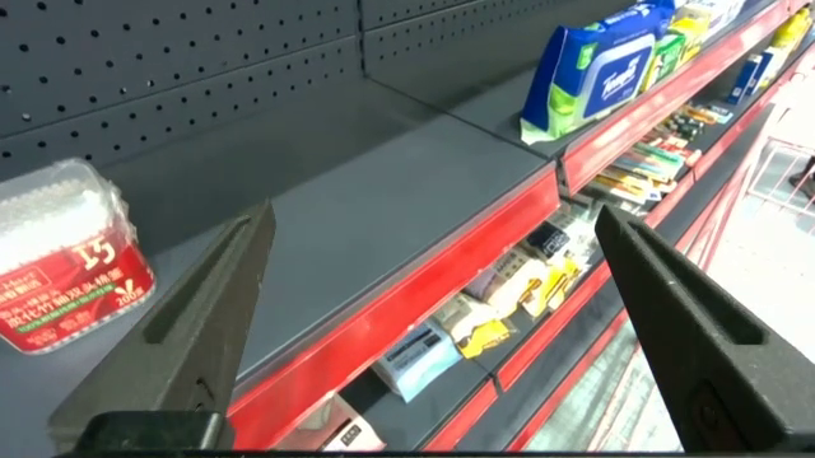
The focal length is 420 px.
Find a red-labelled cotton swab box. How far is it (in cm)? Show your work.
Pixel: (64, 274)
Edge pixels: (25, 176), (87, 332)
Apparent size = sqrt((87 - 25)^2 + (332 - 176)^2) = 168 px
Actual size: about 10.8 cm
Depth = focal length * actual size / apparent size = 420 * 10.8 / 168 = 27.0 cm
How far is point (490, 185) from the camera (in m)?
0.385
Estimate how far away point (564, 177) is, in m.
0.426
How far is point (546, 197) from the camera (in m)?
0.411
